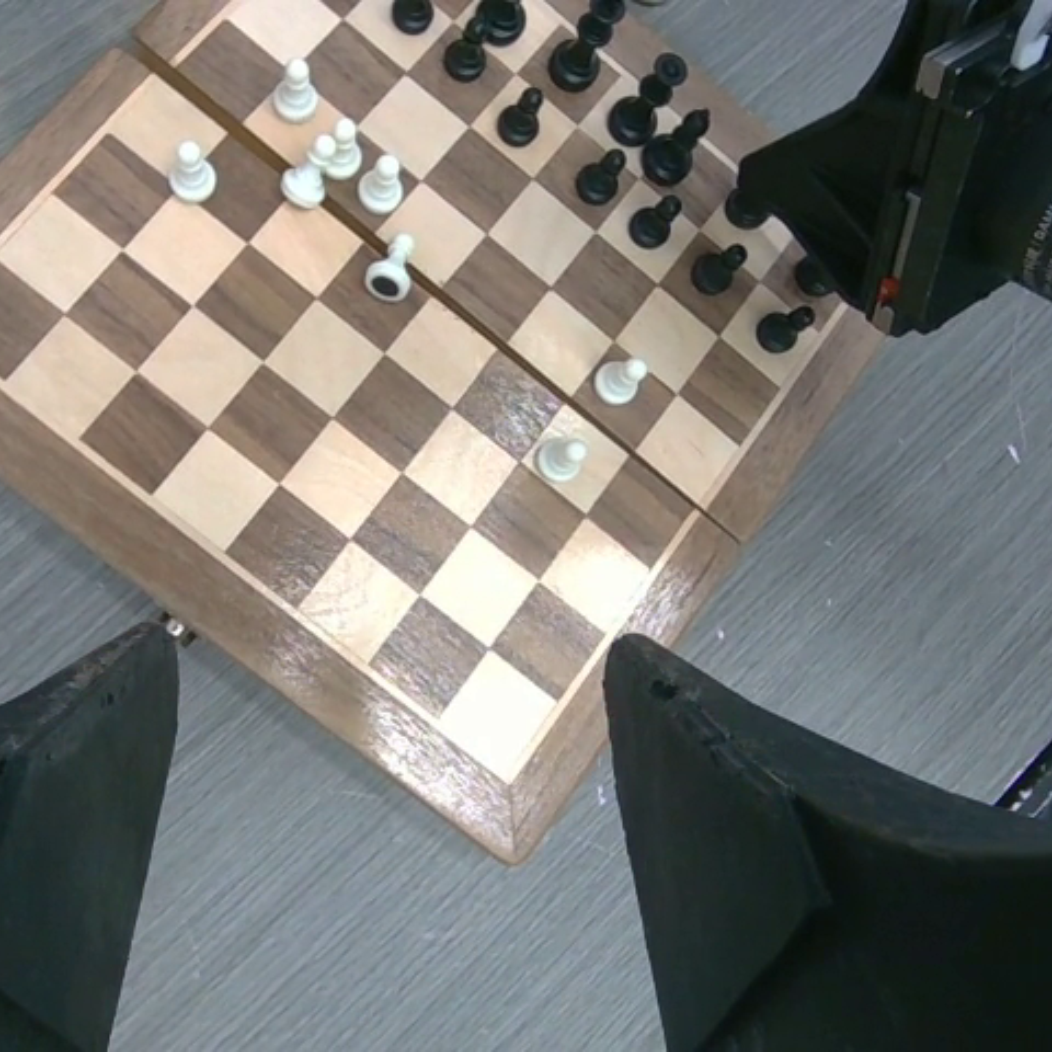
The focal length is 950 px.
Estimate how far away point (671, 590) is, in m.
0.34
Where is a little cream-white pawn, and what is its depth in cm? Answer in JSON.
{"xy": [193, 174], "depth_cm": 32.1}
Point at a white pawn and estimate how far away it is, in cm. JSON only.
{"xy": [296, 99], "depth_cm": 33.2}
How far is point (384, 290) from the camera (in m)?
0.33
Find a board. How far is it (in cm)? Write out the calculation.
Location: (270, 432)
Edge pixels: (171, 611), (423, 290)
Size in the image = √((423 − 171)² + (611 − 290)²) = 408 px
True size ≈ 14.3 cm
Depth = focal length × true size ÷ size in the image = 950 × 14.3 ÷ 408 = 33.3 cm
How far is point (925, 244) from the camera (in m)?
0.26
